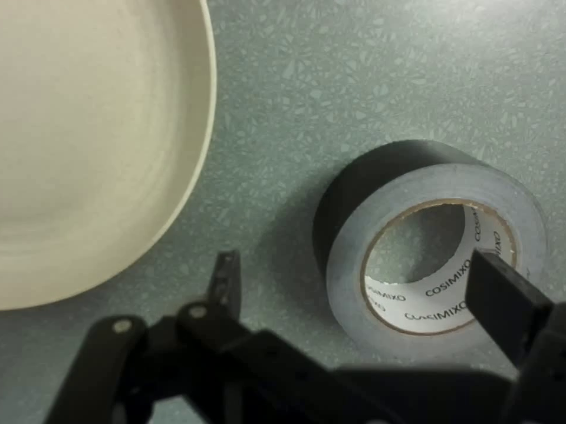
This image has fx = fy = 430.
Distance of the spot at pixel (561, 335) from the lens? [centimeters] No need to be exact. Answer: 10 cm
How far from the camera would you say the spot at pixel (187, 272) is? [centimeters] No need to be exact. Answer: 27 cm
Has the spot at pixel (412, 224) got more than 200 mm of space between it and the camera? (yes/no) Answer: Yes
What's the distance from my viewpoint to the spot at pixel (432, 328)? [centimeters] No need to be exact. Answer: 25 cm
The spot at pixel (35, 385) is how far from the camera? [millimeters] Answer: 297 mm
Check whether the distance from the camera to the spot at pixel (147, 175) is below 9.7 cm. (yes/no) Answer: No
